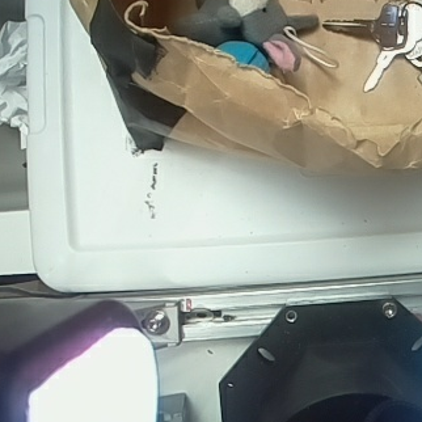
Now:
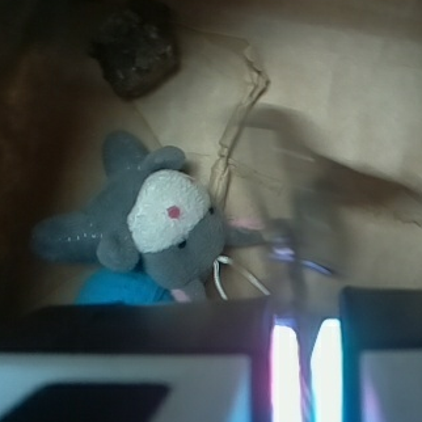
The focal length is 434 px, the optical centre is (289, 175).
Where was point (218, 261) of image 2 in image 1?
[286, 28]
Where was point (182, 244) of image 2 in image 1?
[264, 9]
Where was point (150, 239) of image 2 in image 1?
[245, 4]
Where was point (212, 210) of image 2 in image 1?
[274, 0]
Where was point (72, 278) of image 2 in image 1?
hidden
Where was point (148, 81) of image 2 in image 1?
out of view
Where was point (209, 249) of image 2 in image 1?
[278, 16]
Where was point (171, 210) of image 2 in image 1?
out of view
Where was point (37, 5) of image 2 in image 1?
out of view
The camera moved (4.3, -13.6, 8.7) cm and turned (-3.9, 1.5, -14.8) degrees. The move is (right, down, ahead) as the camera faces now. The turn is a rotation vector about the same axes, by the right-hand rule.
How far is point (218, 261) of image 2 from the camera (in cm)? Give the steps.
Same point in image 1: (286, 28)
Lens distortion: small
Corrected for the turn = (286, 28) rotated by (3.9, -1.5, 14.8) degrees = (317, -3)
Disparity in y = -3 - 261 = -264 px
Pixels from centre = -3 - 175 = -178 px
Depth = (focal length · move down - pixels from centre · move ahead) / disparity = (434 · (-13.6) - (-178) · 8.7) / (-264) = (-5902.4 - (-1548.6)) / (-264) = -4353.8 / (-264) = 16.5 cm
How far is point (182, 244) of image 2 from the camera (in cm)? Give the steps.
Same point in image 1: (264, 9)
Lens distortion: small
Corrected for the turn = (264, 9) rotated by (3.9, -1.5, 14.8) degrees = (300, -28)
Disparity in y = -28 - 244 = -272 px
Pixels from centre = -28 - 175 = -203 px
Depth = (focal length · move down - pixels from centre · move ahead) / disparity = (434 · (-13.6) - (-203) · 8.7) / (-272) = (-5902.4 - (-1766.1)) / (-272) = -4136.3 / (-272) = 15.2 cm
